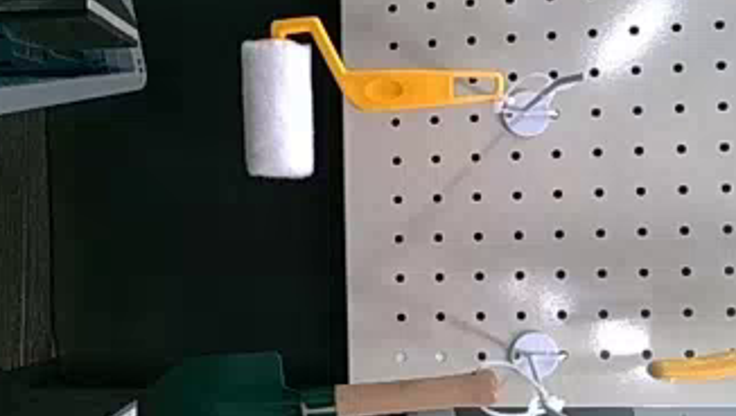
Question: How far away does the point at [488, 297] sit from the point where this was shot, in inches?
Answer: Maybe 13.8 in.

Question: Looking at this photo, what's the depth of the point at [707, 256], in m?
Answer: The camera is 0.336 m from the point at [707, 256].

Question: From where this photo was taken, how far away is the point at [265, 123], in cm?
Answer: Roughly 29.3 cm.

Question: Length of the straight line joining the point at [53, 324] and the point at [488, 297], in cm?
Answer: Approximately 35.7 cm.

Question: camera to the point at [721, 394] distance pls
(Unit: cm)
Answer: Its depth is about 33.0 cm.

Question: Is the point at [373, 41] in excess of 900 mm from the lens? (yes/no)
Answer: No.

